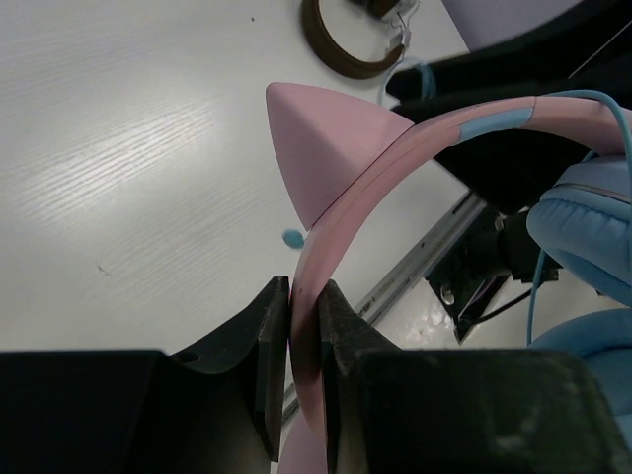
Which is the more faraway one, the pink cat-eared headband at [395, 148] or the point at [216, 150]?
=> the point at [216, 150]
